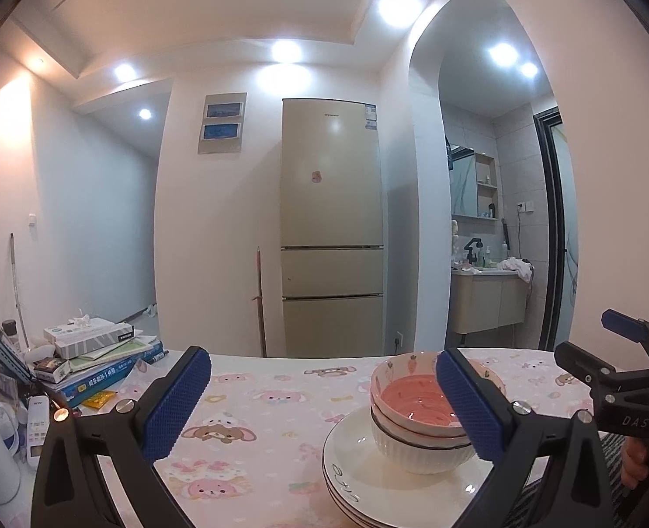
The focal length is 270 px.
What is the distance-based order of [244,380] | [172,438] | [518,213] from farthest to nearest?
[518,213]
[244,380]
[172,438]

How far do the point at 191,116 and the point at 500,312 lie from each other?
8.839 ft

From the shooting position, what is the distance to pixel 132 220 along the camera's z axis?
2925mm

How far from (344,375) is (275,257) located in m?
1.18

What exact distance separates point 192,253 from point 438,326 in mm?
1682

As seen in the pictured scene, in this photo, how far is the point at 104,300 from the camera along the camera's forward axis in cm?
229.5

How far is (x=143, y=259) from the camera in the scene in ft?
10.72

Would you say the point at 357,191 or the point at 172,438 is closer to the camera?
the point at 172,438

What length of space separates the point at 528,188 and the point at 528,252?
0.56 m

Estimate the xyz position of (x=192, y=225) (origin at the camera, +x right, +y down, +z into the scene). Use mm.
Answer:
(-898, -270, 1663)

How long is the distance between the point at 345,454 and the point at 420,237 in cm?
141.6

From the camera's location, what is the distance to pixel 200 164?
1652mm

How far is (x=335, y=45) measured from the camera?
4.936 ft

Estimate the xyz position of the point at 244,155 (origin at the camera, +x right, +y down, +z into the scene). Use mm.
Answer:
(-552, -758, 1698)

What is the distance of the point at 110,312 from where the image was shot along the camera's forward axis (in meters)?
2.41

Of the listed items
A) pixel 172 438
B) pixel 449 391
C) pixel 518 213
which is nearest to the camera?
pixel 172 438

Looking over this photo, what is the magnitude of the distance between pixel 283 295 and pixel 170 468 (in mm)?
1122

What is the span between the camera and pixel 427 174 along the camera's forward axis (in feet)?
4.83

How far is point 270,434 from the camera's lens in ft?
0.94

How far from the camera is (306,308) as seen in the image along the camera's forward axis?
1316 mm

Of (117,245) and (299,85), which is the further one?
(117,245)

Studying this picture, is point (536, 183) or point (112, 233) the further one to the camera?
point (112, 233)

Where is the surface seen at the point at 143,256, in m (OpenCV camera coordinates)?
(-2.623, -0.123, 3.247)
